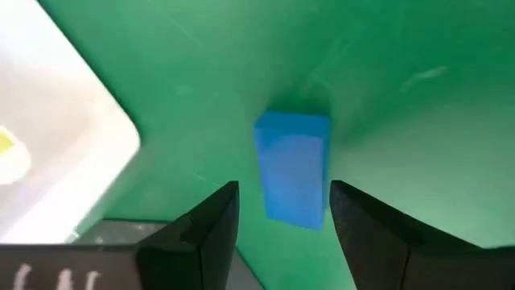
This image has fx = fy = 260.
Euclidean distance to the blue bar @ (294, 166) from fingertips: 0.5 inches.
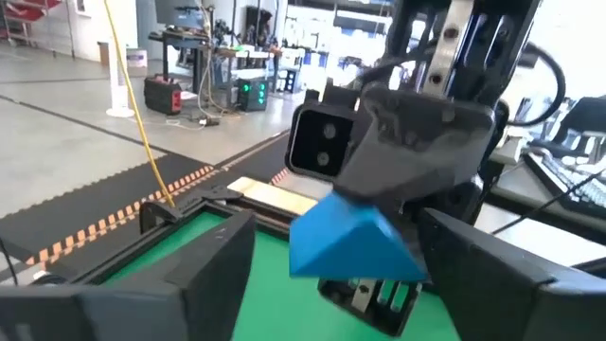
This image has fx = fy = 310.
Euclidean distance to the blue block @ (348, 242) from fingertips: 1.0 inches.
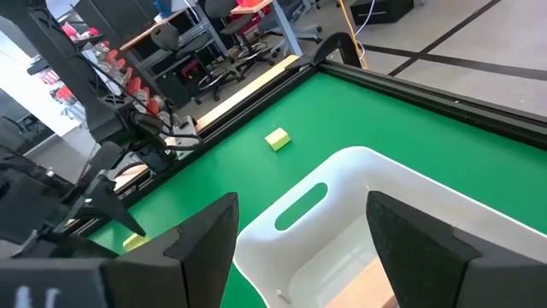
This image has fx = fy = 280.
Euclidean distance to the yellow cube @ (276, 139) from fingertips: 12.5 inches.
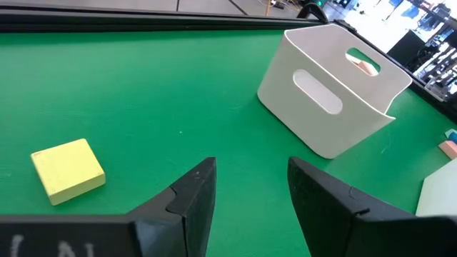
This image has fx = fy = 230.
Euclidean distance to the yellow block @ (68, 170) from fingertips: 4.4 inches.
